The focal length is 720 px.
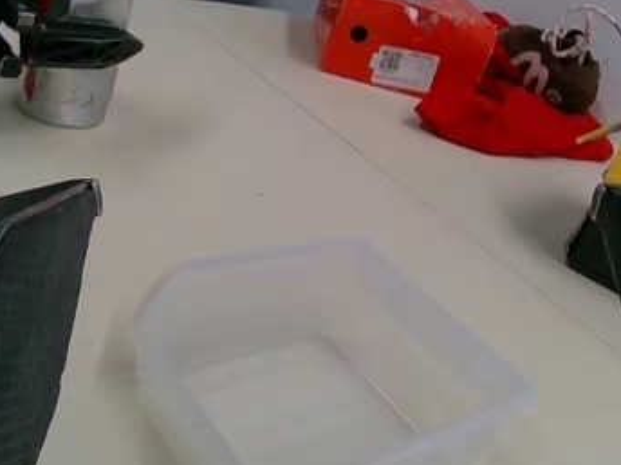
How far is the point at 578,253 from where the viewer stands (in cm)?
46.0

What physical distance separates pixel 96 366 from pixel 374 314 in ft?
0.408

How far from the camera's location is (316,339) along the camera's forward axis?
318 millimetres

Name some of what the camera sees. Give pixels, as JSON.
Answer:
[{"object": "box", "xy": [271, 271]}]

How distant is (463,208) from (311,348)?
22.7 cm

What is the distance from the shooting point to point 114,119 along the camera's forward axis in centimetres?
45.0

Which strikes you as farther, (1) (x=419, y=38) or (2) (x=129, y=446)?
(1) (x=419, y=38)

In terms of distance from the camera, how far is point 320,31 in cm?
72.9

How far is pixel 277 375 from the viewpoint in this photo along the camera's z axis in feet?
0.955

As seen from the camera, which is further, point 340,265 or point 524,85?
point 524,85

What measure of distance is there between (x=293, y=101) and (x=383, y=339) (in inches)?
12.26

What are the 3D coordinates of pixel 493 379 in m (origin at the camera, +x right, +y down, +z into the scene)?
(0.069, 0.055, 0.274)

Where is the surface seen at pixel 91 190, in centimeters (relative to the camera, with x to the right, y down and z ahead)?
(-3.0, -0.6, 9.8)

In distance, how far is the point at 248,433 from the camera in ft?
0.848

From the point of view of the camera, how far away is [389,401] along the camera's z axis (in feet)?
0.979

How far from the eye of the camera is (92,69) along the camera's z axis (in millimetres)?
400

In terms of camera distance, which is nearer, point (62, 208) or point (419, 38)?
point (62, 208)

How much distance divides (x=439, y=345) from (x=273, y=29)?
1.825ft
